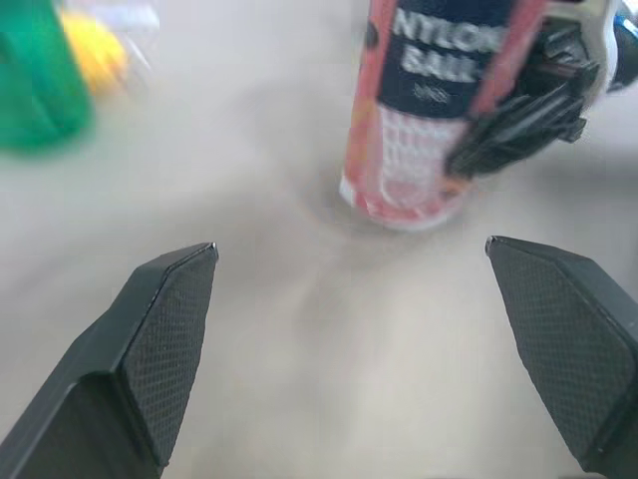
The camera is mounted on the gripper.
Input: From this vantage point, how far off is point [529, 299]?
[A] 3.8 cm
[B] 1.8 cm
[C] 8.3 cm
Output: [C] 8.3 cm
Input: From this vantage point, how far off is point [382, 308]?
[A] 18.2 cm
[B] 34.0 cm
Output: [A] 18.2 cm
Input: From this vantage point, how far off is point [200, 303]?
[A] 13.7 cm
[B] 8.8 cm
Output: [B] 8.8 cm
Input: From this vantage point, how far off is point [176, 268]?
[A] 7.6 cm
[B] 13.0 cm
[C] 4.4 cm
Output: [A] 7.6 cm
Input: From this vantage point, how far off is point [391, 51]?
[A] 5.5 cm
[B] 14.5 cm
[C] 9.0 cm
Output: [B] 14.5 cm
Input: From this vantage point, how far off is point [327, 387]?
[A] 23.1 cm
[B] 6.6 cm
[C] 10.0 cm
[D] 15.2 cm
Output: [D] 15.2 cm
